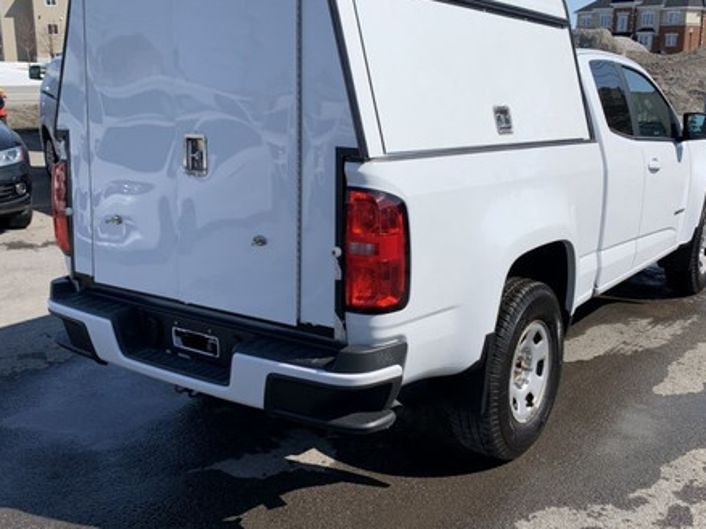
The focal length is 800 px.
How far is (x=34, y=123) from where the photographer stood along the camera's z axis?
19628 millimetres

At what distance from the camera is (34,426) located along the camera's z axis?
424 centimetres

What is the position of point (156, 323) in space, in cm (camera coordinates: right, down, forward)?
(-87, 26, 360)

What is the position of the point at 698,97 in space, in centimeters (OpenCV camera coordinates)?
(1273, -616, 2897)

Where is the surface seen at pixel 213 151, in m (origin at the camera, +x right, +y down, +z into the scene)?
(-0.56, -0.45, 3.22)

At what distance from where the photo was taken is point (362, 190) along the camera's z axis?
2.81m

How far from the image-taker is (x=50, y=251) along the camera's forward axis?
26.2 feet

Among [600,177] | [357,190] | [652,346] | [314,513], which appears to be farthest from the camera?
[652,346]

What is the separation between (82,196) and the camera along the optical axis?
381 cm

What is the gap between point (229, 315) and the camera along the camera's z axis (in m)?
3.32

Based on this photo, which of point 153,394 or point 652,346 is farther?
point 652,346

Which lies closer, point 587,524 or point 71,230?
point 587,524

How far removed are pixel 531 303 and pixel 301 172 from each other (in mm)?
1298

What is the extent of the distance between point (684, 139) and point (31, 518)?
16.1 ft

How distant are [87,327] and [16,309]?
2851 mm

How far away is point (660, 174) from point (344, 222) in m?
3.32

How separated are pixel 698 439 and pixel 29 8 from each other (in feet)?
278

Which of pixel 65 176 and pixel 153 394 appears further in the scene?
pixel 153 394

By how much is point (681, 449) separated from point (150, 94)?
304cm

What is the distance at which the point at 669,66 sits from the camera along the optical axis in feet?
126

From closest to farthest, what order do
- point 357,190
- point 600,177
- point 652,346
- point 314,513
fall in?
point 357,190 < point 314,513 < point 600,177 < point 652,346

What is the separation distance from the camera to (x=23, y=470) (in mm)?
3795

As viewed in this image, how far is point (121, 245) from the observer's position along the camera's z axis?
3681 millimetres
